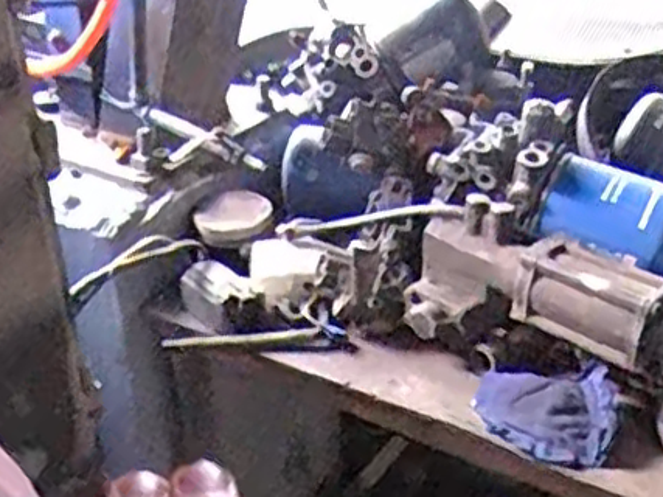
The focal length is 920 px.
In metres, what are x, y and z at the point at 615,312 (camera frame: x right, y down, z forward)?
(0.283, 0.064, 0.914)

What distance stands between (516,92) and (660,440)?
0.628 m

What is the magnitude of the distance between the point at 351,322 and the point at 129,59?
47.0 cm

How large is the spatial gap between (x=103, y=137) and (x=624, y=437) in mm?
837

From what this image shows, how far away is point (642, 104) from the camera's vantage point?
123.5 centimetres

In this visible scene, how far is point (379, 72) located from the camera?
1379 millimetres

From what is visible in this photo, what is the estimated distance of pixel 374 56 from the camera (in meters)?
1.395

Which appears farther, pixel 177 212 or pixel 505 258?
pixel 177 212

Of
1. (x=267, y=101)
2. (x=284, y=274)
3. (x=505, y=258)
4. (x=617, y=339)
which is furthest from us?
(x=267, y=101)

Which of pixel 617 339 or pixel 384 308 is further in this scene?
pixel 384 308

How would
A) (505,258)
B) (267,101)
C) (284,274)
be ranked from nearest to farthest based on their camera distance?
(505,258) → (284,274) → (267,101)

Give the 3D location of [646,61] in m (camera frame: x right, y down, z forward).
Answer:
(0.495, -0.294, 1.440)

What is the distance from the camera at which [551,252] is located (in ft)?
3.290

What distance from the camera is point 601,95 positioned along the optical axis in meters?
1.290

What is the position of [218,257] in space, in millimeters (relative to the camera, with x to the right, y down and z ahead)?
(-145, 11, 1173)

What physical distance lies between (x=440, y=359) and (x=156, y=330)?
0.381 meters

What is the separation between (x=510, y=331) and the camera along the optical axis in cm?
103.4

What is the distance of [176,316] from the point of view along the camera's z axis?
3.829 feet

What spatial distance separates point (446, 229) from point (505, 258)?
0.311 ft

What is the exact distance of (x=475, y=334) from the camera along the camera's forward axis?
3.446 ft

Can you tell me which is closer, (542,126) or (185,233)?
(542,126)

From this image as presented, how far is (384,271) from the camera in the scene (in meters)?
1.132

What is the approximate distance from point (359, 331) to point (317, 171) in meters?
0.284
